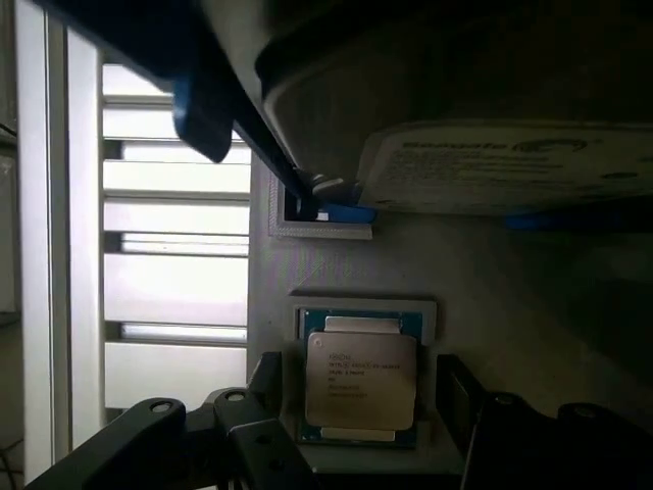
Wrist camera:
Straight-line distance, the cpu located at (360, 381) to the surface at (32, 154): 169 millimetres.
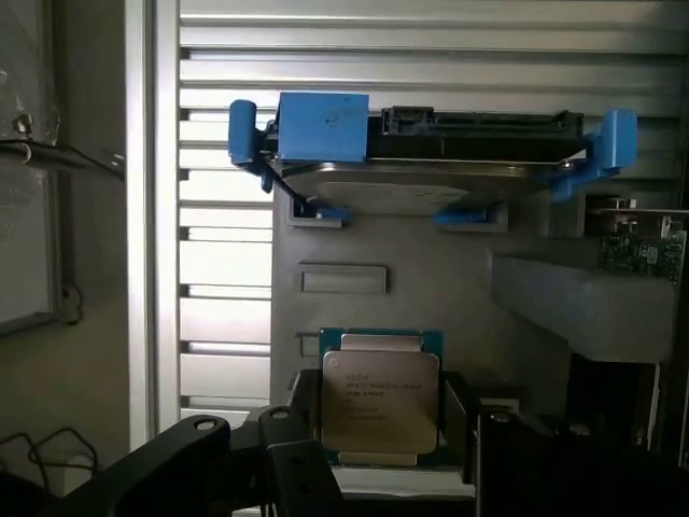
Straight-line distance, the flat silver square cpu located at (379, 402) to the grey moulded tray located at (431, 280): 151 millimetres.
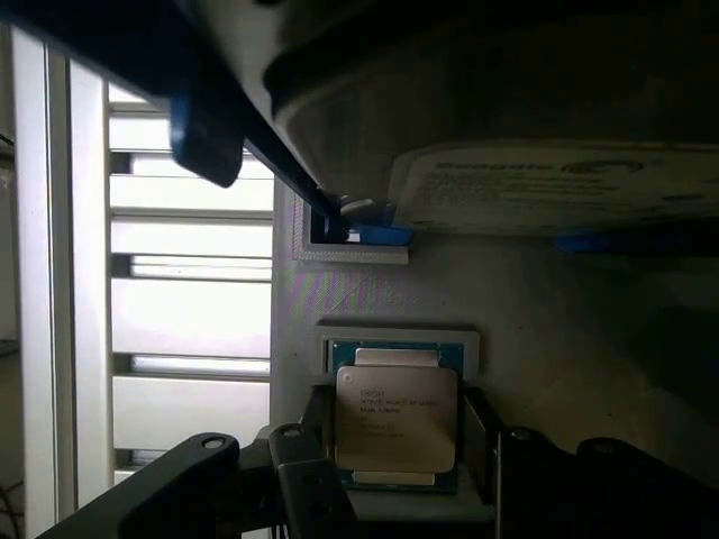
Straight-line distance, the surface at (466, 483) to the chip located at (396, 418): 37 millimetres.
